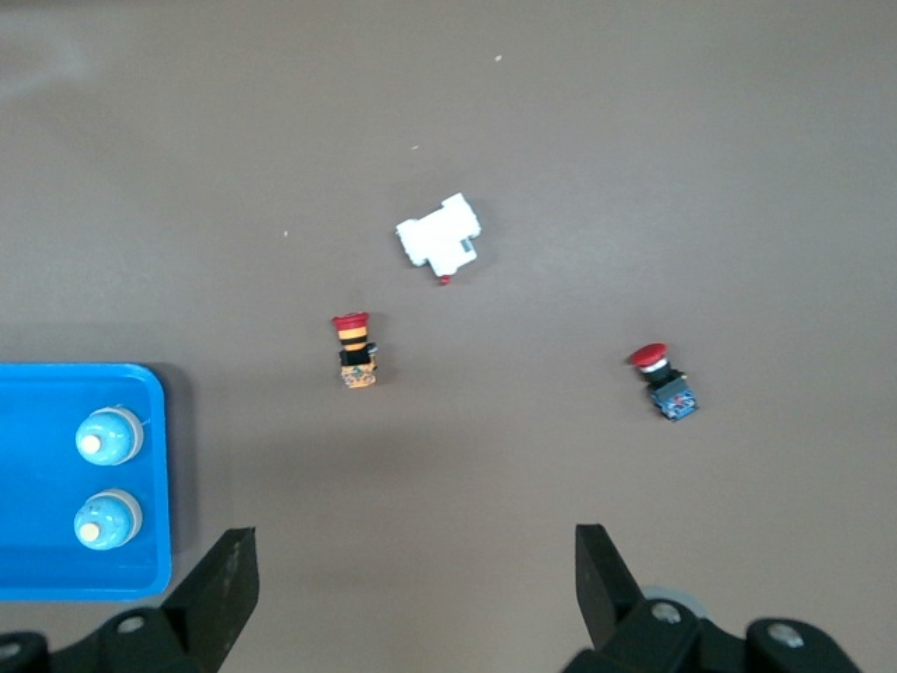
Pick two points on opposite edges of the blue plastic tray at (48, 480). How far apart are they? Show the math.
Real size ≈ 26.1 cm
Opposite edges: (85, 365), (85, 599)
Size in pixels = 599 − 365 = 234 px
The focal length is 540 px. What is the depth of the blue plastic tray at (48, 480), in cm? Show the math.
Depth = focal length × real size / size in pixels = 540 × 26.1 / 234 = 60.2 cm
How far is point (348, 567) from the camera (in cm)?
61.1
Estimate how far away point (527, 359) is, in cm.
58.8
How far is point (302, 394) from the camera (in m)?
0.60
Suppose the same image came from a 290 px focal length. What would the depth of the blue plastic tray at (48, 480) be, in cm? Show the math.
Depth = focal length × real size / size in pixels = 290 × 26.1 / 234 = 32.3 cm
